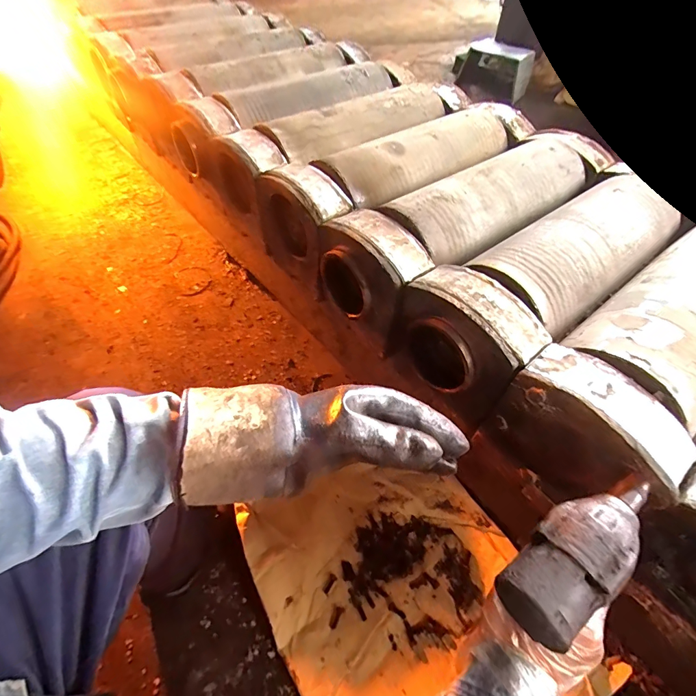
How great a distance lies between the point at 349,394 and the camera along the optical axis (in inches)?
12.78

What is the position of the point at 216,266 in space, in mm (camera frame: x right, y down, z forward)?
(-384, -240, 1119)

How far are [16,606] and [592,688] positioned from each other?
2.503ft

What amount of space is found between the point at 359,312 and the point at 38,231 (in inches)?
45.01

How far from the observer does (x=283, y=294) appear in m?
0.941

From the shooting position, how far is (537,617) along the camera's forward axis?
263 millimetres

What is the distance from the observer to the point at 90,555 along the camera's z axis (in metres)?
0.348

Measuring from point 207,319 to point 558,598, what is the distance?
939 mm

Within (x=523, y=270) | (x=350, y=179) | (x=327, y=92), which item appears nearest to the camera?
(x=523, y=270)

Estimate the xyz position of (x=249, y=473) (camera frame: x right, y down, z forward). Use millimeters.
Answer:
(-77, 98, 299)

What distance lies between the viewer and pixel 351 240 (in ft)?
1.643

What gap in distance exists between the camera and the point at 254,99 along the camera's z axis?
2.387ft

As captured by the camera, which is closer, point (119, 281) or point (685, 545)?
point (685, 545)

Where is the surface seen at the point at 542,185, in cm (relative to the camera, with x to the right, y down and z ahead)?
(31.8, -26.5, 62.5)

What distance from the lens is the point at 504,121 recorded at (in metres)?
0.763

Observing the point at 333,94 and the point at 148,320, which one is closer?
the point at 333,94

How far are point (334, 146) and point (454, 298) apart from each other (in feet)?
1.430

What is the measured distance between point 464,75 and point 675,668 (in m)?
2.786

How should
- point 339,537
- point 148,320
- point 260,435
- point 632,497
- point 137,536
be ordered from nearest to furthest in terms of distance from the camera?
point 260,435, point 632,497, point 137,536, point 339,537, point 148,320

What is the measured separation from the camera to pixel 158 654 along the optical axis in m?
0.616

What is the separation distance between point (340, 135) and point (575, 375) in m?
0.580

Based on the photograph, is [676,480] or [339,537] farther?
[339,537]

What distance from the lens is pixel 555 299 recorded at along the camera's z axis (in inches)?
17.57
